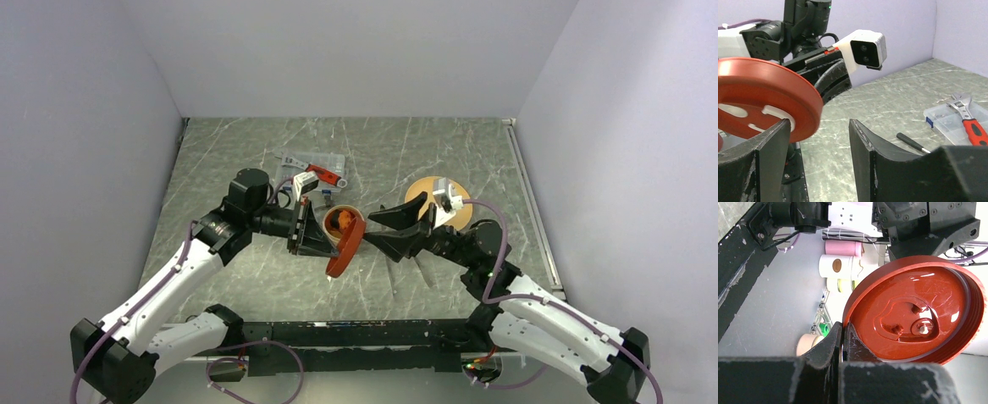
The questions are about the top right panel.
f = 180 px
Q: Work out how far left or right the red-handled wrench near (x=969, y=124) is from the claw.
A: Right by 34.6 cm.
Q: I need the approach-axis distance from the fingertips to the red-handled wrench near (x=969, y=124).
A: 15.4 cm.
